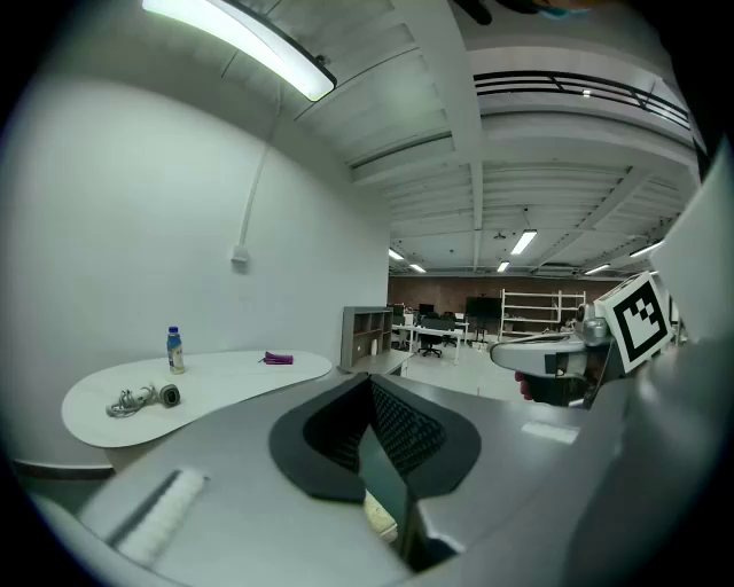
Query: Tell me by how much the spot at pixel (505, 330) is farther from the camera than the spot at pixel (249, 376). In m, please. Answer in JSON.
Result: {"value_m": 4.56}
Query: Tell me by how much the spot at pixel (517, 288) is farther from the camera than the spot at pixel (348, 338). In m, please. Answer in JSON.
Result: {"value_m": 3.22}
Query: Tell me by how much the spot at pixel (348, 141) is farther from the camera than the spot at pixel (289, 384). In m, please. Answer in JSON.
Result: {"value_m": 0.75}
